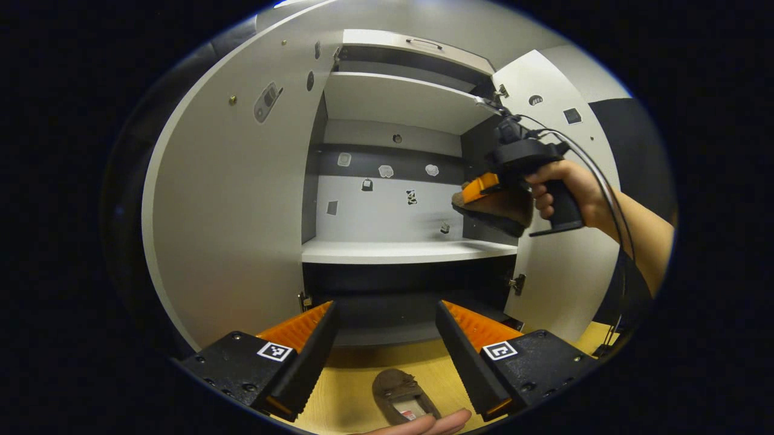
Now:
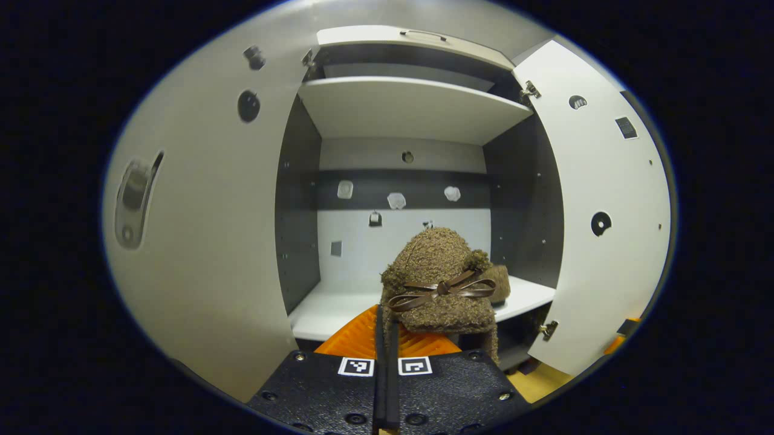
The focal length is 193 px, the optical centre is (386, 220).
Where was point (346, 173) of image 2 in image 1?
[346, 147]
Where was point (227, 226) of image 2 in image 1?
[290, 147]
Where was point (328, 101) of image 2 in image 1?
[339, 89]
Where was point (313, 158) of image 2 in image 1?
[322, 133]
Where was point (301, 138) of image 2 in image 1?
[319, 114]
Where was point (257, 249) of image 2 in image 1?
[297, 172]
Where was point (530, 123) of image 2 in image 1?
[499, 117]
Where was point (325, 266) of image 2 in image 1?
[321, 222]
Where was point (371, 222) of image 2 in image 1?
[364, 187]
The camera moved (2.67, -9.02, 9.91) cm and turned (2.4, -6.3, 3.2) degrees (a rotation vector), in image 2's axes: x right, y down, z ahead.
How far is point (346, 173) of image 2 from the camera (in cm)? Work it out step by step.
In image 1: (346, 147)
Lens distortion: too large to triangulate
Depth ≈ 46.5 cm
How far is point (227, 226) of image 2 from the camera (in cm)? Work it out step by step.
In image 1: (290, 147)
Lens distortion: too large to triangulate
Depth ≈ 11.2 cm
